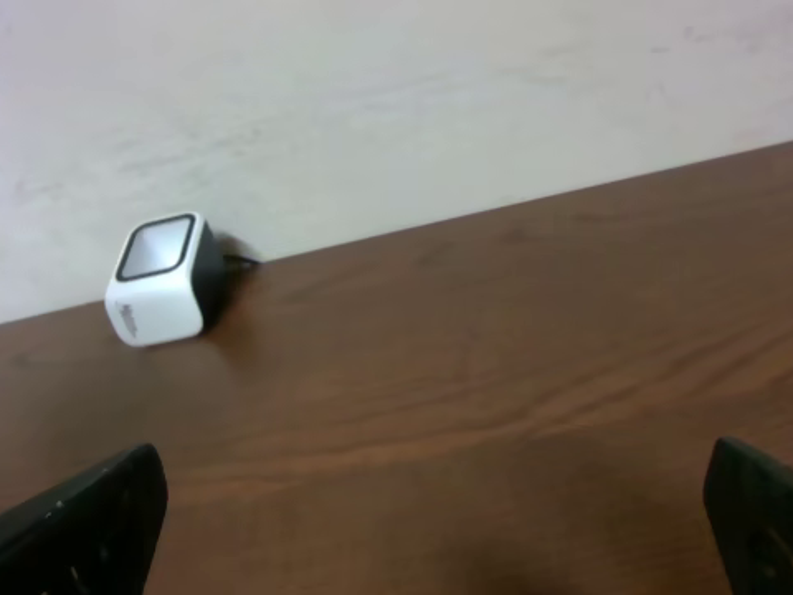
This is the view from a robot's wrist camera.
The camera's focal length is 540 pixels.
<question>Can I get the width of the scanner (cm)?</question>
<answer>11.5 cm.</answer>
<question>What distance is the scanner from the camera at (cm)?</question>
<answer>47.3 cm.</answer>
